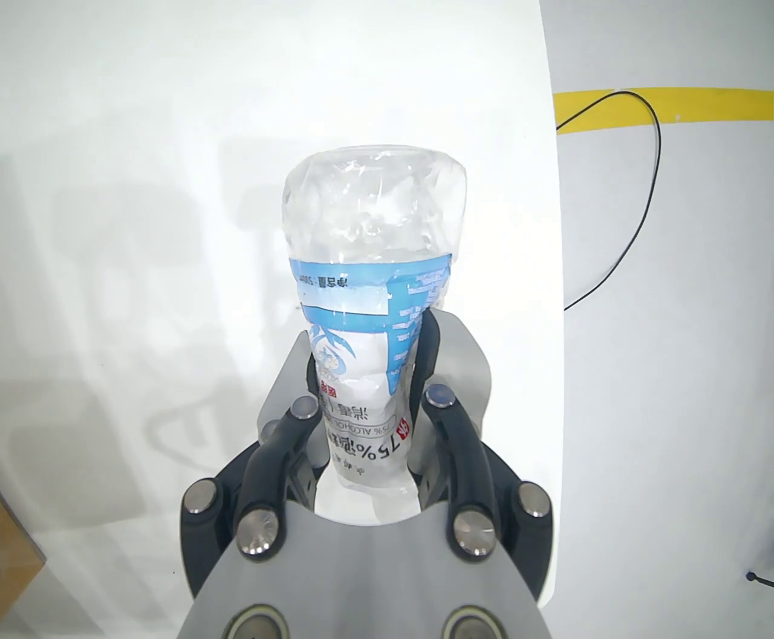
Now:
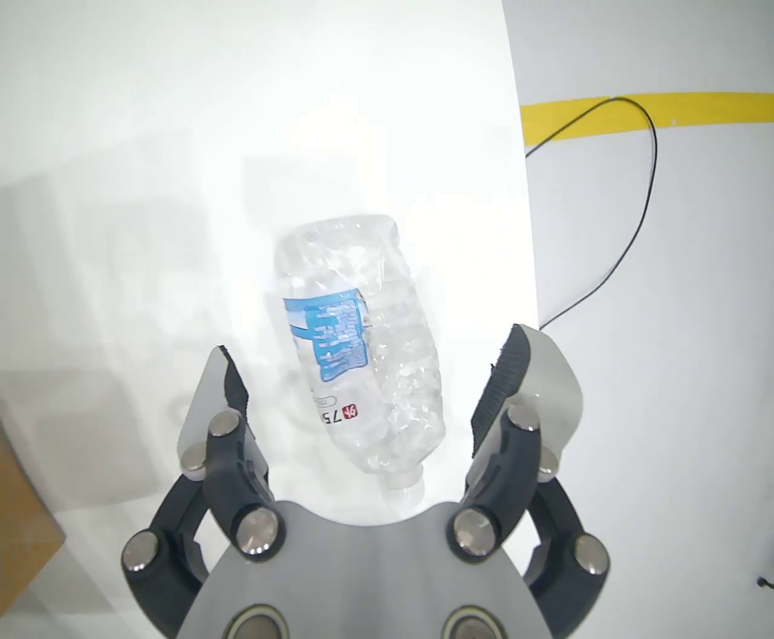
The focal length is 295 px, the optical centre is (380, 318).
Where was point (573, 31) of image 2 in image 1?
[579, 21]
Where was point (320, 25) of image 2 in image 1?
out of view
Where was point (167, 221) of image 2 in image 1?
[147, 210]
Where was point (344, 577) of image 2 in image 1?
on the gripper
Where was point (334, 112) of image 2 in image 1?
[344, 84]
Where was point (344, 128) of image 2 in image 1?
[356, 103]
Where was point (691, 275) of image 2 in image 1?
[692, 273]
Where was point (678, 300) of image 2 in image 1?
[678, 298]
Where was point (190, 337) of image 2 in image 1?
[175, 345]
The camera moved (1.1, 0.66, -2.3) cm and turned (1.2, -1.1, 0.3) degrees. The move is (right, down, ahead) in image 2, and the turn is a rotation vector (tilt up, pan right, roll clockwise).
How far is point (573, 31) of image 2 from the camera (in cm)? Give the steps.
In image 1: (579, 21)
Lens distortion: too large to triangulate
Estimated depth ~ 78.0 cm
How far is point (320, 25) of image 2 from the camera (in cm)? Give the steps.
In image 1: out of view, so can't triangulate
Estimated depth ~ 15.3 cm
